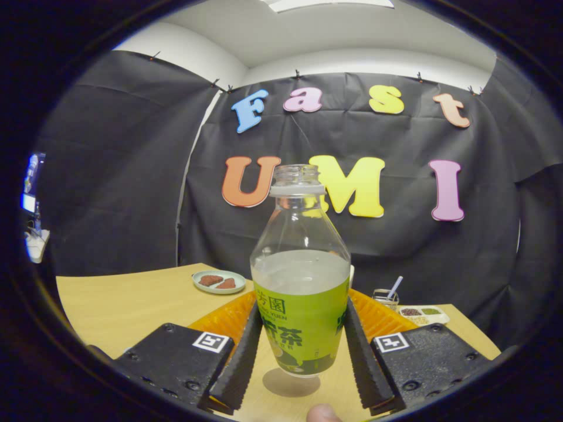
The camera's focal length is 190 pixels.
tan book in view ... False
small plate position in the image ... (219, 282)
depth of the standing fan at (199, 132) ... Not in the image
